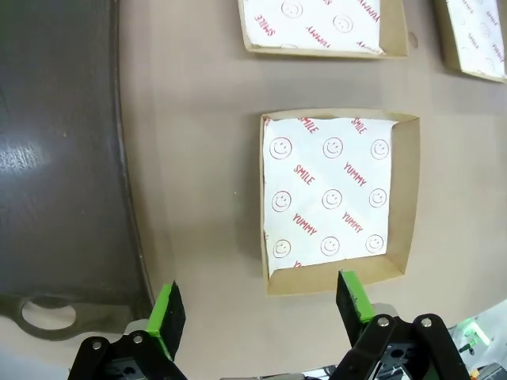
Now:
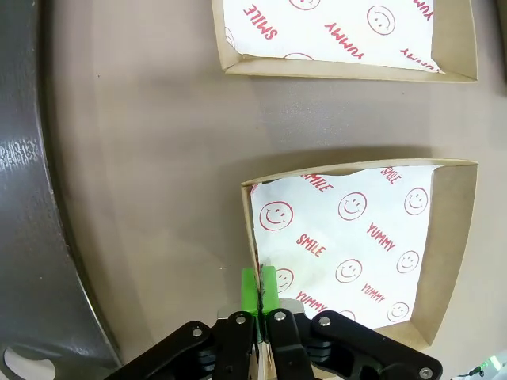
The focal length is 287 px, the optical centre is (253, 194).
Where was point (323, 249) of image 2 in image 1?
[313, 179]
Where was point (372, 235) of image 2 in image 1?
[348, 172]
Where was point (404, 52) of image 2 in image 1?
[359, 43]
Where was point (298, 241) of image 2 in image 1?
[295, 170]
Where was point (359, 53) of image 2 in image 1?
[327, 44]
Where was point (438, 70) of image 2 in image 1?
[382, 53]
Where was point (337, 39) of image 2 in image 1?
[313, 36]
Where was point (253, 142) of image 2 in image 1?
[260, 101]
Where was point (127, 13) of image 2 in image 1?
[177, 16]
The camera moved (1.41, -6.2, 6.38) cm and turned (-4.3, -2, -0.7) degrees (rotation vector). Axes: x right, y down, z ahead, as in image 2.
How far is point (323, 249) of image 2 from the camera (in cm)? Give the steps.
Same point in image 1: (313, 179)
Lens distortion: small
Corrected for the turn = (313, 179) rotated by (4.3, 2, 0.7) degrees = (324, 158)
Parallax in y = 158 - 249 = -91 px
Pixels from centre = 158 - 194 = -36 px
Depth = (focal length * move down - pixels from centre * move ahead) / parallax = (287 * (-6.2) - (-36) * 6.38) / (-91) = (-1779.4 - (-229.68)) / (-91) = -1549.72 / (-91) = 17.0 cm
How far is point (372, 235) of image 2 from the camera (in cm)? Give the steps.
Same point in image 1: (348, 172)
Lens distortion: too large to triangulate
Depth by eye ≈ 16.8 cm
